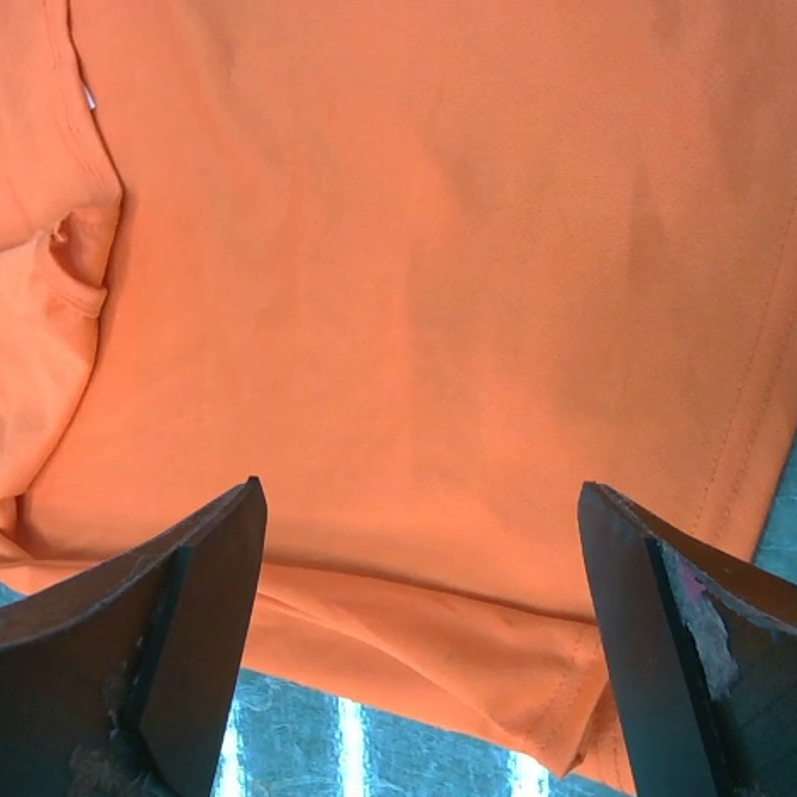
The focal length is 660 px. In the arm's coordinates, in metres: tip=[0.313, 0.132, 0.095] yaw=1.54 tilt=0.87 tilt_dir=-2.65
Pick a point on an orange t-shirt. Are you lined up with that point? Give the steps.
Orange t-shirt: pixel (427, 266)
Going straight down, the gripper lands at: (550, 439)
Offset right in the picture ≈ -0.046 m
Offset up in the picture ≈ 0.058 m
Picture right, in the arm's axes = (cos(yaw), sin(yaw)) = (cos(1.54), sin(1.54)) = (0.031, 1.000)
Picture up, in the arm's axes = (-sin(yaw), cos(yaw)) = (-1.000, 0.031)
Move = offset right · picture right + offset up · picture up = -0.046 · (0.031, 1.000) + 0.058 · (-1.000, 0.031) = (-0.059, -0.044) m
New position = tip + move = (0.313, 0.132) + (-0.059, -0.044) = (0.254, 0.088) m
Length of the move = √((-0.059)² + (-0.044)²) = 0.074 m
Lined up (within 0.02 m)? 0.074 ≥ 0.02, so no
